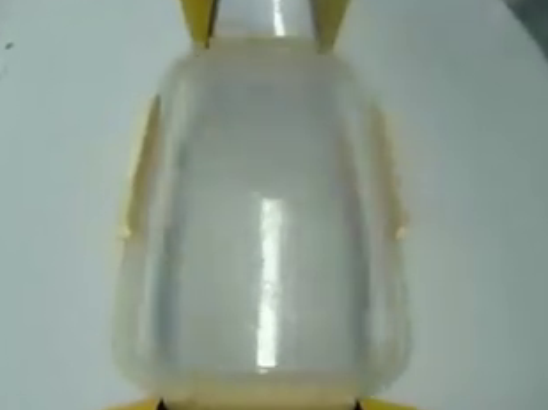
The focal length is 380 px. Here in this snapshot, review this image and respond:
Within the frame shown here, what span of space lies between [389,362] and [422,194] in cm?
10.7

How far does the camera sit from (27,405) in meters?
0.162

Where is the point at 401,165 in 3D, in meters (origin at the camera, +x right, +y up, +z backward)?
(0.084, 0.026, -0.237)

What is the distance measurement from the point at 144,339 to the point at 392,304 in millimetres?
135

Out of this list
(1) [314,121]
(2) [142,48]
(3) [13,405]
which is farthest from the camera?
(2) [142,48]

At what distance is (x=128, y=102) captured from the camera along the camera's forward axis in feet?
0.875

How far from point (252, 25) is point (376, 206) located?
0.658ft

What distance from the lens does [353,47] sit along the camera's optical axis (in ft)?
0.972

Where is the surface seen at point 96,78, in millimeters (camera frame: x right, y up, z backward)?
(-149, 109, -282)

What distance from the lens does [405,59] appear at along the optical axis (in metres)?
0.290

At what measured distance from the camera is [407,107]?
0.263m

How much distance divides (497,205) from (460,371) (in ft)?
0.376

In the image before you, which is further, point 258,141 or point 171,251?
point 258,141

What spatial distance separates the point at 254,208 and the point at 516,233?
175 mm

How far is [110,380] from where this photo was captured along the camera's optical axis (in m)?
0.173

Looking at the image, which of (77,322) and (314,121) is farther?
(314,121)

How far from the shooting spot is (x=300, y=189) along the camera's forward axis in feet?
0.736

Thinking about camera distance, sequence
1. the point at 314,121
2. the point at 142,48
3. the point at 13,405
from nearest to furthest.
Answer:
the point at 13,405 → the point at 314,121 → the point at 142,48

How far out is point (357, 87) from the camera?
0.269 metres

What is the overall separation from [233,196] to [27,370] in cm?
16.6

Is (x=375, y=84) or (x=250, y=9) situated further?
(x=250, y=9)

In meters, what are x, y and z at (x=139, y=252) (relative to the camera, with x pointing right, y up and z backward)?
(-0.078, -0.027, -0.206)

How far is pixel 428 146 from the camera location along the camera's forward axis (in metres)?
0.245
